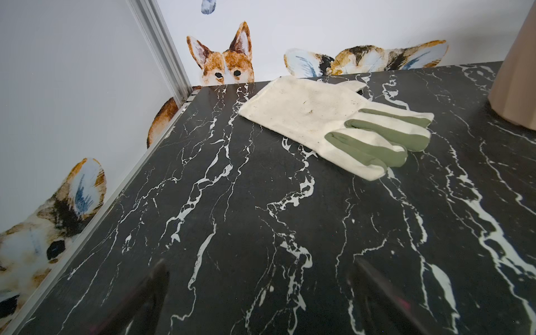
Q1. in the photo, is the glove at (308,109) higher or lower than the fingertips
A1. Higher

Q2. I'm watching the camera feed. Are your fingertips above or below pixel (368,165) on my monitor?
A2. Below

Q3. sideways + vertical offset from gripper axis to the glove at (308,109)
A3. Right by 7.3 centimeters, up by 2.5 centimeters

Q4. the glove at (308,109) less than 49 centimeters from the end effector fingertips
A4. Yes

